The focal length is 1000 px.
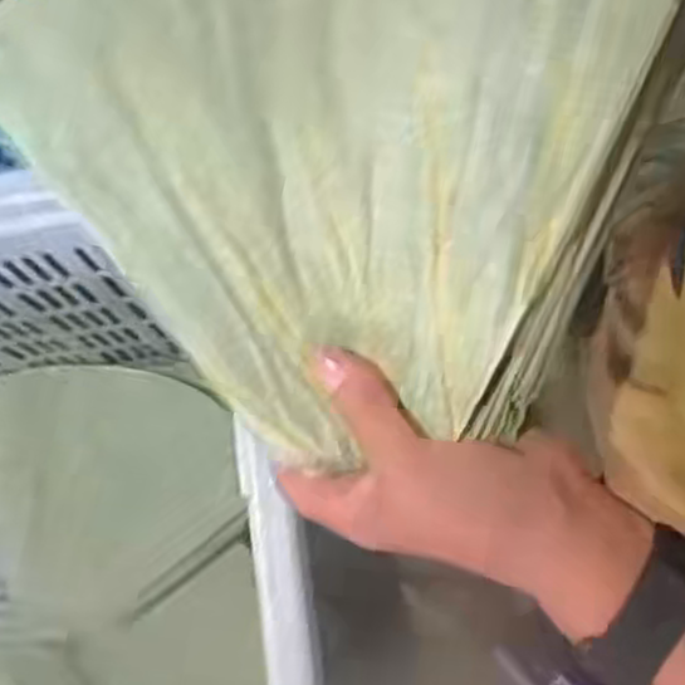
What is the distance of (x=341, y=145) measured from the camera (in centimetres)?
38.0

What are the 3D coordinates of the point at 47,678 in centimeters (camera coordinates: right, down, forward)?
(-26.8, 30.5, 99.8)

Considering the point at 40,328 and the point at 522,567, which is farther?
the point at 40,328

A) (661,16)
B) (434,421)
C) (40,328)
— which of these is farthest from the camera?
(40,328)

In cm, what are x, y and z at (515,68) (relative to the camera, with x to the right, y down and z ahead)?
(6.5, -10.4, 36.4)

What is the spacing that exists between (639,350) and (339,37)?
0.714ft

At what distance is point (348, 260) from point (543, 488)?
11.3cm

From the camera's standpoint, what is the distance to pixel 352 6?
1.236 feet

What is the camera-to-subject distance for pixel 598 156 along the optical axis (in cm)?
36.5

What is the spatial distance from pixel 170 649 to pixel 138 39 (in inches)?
28.81

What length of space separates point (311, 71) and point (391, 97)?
34mm

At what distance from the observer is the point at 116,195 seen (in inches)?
15.14

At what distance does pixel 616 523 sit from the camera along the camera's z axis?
0.366m

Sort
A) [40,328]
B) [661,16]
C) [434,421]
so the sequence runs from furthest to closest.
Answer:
[40,328] > [434,421] > [661,16]

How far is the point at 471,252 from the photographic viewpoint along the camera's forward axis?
0.374 metres

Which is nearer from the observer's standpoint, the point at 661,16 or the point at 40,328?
the point at 661,16

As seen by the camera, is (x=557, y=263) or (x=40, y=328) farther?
(x=40, y=328)

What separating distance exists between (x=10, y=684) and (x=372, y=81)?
2.745 ft

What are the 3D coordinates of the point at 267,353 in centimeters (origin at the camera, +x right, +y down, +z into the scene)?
(-2.9, 0.3, 39.6)

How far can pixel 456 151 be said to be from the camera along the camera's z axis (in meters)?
0.372

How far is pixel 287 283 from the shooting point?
393mm

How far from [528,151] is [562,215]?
0.090ft

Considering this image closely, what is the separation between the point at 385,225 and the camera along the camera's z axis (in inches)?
15.08
